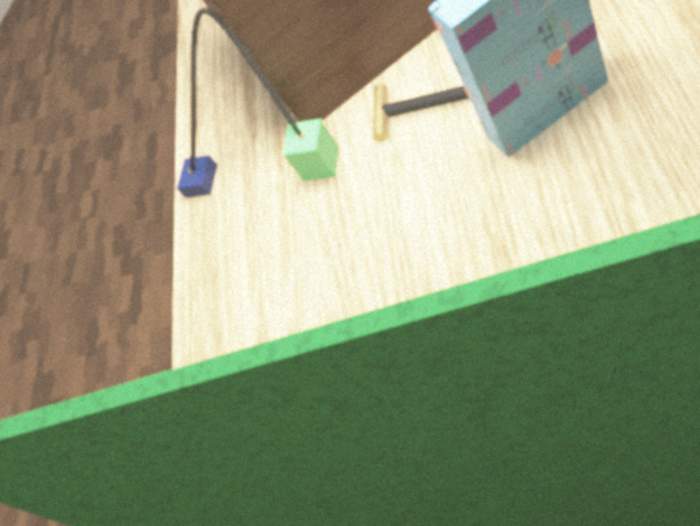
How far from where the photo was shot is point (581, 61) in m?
1.20

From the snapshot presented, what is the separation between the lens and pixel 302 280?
131.6cm

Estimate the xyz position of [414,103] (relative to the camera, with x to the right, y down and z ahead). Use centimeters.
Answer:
(11.0, -27.3, 136.5)

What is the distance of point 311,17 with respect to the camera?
1.30 m

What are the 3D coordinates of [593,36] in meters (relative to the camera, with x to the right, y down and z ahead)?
(0.354, -0.331, 1.171)

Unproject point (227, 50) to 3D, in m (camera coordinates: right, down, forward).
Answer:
(-0.258, -0.450, 1.666)

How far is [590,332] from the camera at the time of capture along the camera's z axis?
70.9 cm

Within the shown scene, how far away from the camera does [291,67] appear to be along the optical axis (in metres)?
1.34

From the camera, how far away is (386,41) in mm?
1412

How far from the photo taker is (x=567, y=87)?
1.22m

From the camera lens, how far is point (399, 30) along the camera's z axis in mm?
1410

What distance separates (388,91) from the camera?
142.0cm
